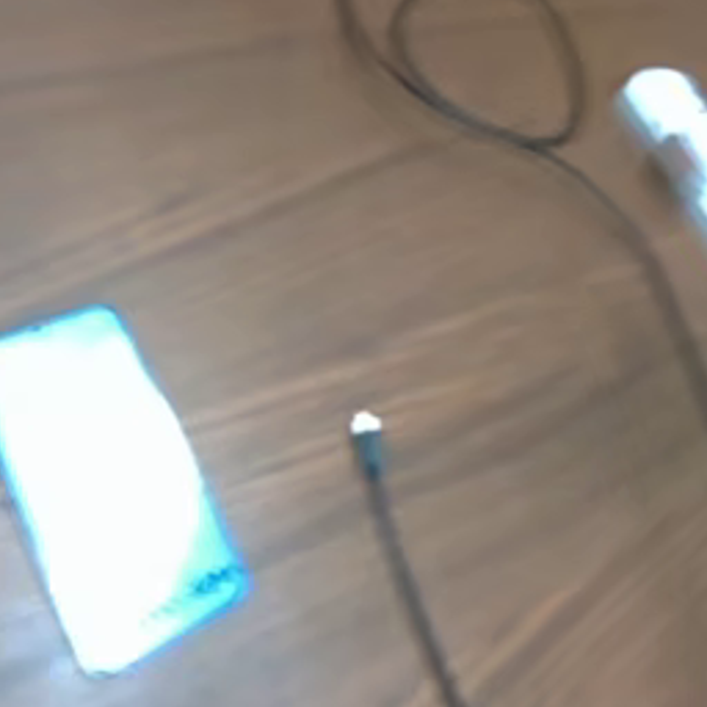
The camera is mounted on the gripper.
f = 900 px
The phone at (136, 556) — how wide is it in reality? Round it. Maybe 8 cm.
